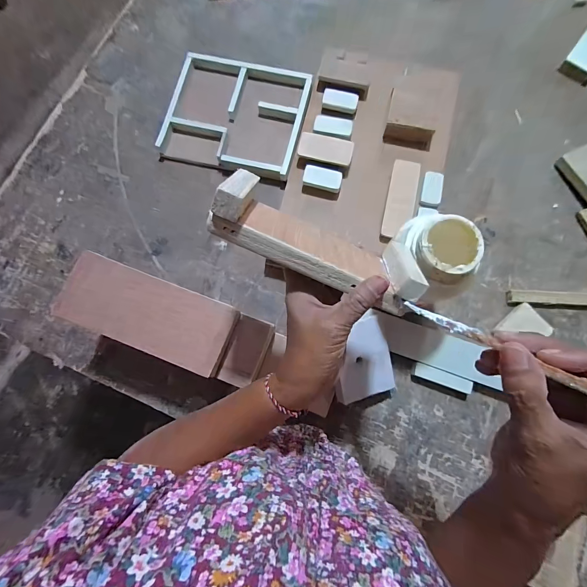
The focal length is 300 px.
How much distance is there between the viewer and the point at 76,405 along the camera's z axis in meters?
1.40

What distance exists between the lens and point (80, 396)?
4.592ft

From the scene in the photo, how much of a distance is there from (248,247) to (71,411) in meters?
1.67

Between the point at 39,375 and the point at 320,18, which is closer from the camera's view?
the point at 320,18

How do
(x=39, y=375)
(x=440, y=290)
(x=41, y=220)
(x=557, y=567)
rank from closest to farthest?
(x=440, y=290) → (x=557, y=567) → (x=41, y=220) → (x=39, y=375)

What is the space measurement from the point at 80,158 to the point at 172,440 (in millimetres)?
512

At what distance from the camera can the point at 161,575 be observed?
168 mm

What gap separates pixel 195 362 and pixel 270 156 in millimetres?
372

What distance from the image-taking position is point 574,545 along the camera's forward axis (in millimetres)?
401

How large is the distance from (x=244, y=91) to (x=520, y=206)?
50.4cm

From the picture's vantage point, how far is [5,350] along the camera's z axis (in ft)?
4.94

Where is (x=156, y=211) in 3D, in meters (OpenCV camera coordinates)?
(-0.228, -0.136, 0.503)

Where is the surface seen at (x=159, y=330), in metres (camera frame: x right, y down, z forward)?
(-0.154, 0.043, 0.350)

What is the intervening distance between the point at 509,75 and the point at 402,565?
738mm

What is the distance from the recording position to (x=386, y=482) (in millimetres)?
415

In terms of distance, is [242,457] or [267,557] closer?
[267,557]

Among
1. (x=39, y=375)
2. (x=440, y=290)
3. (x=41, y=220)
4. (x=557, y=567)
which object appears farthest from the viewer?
(x=39, y=375)

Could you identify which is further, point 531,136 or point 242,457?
point 531,136

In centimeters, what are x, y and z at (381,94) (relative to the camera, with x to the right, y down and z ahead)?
(14.8, -33.5, 51.0)

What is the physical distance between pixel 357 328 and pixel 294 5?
0.63 metres

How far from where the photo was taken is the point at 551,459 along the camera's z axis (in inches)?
6.24

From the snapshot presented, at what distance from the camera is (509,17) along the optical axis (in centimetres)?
56.7

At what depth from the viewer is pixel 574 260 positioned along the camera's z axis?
1.578 feet
